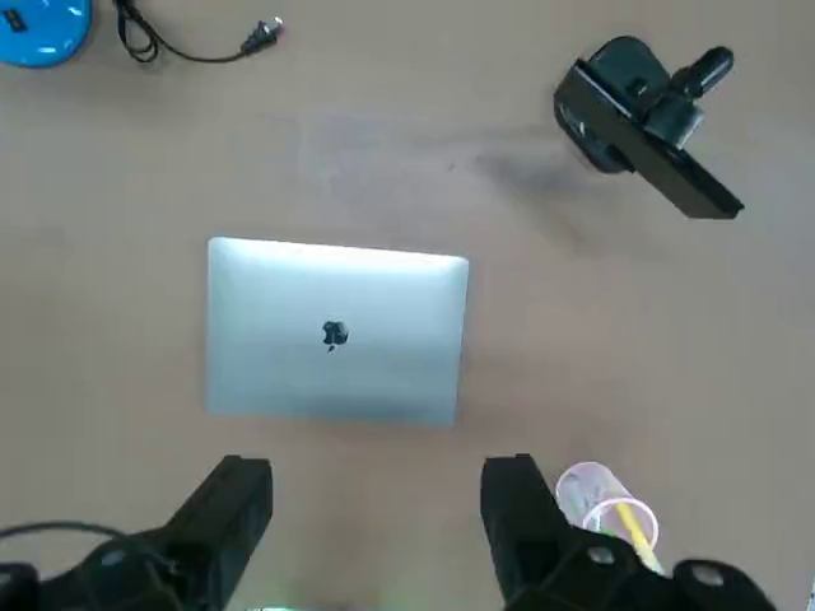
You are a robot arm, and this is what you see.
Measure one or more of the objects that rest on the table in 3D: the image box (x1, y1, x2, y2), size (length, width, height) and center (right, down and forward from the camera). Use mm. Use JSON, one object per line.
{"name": "black clamp", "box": [554, 37, 744, 219], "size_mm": [186, 147, 259], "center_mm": [225, -191, 449]}

